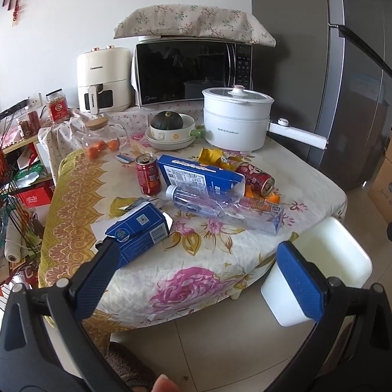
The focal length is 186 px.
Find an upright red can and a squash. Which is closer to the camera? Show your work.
Upright red can: at (147, 177), depth ≈ 39.0 cm
Squash: at (168, 128), depth ≈ 54.4 cm
Compare the depths: 39.0 < 54.4
Closer: upright red can
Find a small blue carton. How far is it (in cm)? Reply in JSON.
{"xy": [137, 234], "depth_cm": 27.2}
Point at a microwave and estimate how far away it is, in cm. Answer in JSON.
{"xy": [191, 71], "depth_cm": 58.6}
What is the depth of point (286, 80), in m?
0.646
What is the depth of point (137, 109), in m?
0.668
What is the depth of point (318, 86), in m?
0.499
